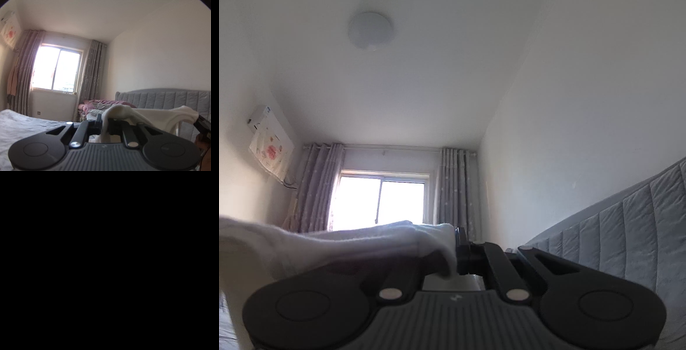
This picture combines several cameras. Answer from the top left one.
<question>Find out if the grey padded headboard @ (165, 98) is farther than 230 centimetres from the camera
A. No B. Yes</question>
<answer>A.</answer>
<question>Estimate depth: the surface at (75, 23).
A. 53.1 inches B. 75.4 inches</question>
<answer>B.</answer>
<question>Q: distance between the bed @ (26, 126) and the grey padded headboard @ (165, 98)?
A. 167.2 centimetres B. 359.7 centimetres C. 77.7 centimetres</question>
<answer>A.</answer>
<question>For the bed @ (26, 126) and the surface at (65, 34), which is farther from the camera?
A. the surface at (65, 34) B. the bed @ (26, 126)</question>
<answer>A.</answer>
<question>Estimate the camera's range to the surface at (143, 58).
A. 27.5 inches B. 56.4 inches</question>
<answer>B.</answer>
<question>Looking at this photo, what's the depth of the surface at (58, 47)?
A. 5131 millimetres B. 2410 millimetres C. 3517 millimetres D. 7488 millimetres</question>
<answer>B.</answer>
